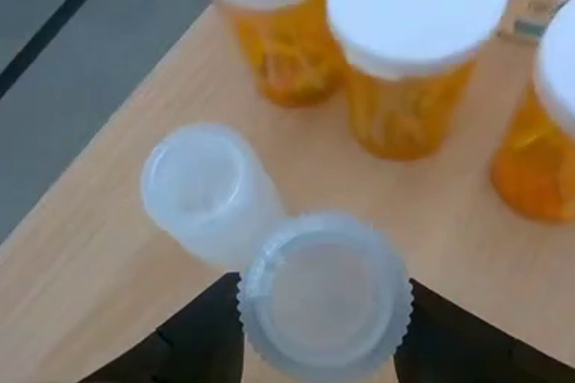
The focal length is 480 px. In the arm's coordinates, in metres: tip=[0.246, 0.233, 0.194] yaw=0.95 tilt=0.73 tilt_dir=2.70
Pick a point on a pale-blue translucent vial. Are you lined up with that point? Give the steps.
Pale-blue translucent vial: pixel (323, 297)
Spot straight below the gripper: (323, 300)
Error right in the picture ≈ 0.002 m
Error up in the picture ≈ -0.004 m
Picture right, in the arm's axes = (cos(yaw), sin(yaw)) = (cos(0.95), sin(0.95)) = (0.582, 0.813)
Picture up, in the arm's axes = (-sin(yaw), cos(yaw)) = (-0.813, 0.582)
Move = error right × picture right + error up × picture up = 0.002 × (0.582, 0.813) + (-0.004) × (-0.813, 0.582) = (0.004, -0.001) m
Goal = tip + move = (0.246, 0.233) + (0.004, -0.001) = (0.250, 0.232) m
Length of the move = √(0.004² + (-0.001)²) = 0.004 m
Lined up (within 0.02 m)? 0.004 < 0.02, so yes
